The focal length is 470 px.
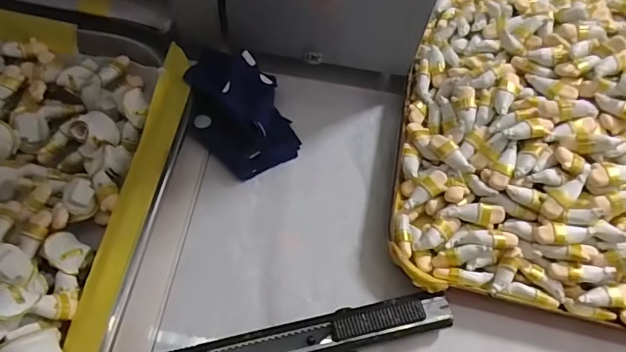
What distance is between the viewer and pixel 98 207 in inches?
7.27

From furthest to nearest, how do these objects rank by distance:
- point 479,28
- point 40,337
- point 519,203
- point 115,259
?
point 479,28 > point 519,203 > point 115,259 > point 40,337

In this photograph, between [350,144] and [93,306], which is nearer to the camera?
[93,306]

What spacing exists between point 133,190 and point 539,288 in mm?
163

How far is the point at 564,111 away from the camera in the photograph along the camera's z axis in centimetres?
19.5

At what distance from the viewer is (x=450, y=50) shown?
22.8cm

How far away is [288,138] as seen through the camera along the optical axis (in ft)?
0.716

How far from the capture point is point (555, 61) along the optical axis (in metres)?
0.211

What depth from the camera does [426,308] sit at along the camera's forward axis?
179 mm

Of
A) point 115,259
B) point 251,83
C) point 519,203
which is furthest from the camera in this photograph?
point 251,83

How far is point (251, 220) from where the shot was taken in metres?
0.200

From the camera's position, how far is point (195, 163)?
20.9 cm

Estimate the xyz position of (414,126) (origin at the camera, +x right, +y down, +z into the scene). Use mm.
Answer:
(46, -22, 215)

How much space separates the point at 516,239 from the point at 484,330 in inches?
1.52

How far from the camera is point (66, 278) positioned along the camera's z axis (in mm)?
166

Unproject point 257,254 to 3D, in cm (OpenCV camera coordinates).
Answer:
(-2.3, 3.3, 19.3)

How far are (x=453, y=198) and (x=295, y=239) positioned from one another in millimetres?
68

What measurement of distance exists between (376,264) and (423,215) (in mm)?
30

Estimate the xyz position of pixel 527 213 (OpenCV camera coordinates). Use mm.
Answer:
(87, 16, 192)

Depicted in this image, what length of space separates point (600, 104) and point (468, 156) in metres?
0.058

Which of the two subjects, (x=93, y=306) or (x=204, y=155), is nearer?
(x=93, y=306)

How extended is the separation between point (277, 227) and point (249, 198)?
0.062ft

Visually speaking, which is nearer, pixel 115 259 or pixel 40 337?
pixel 40 337
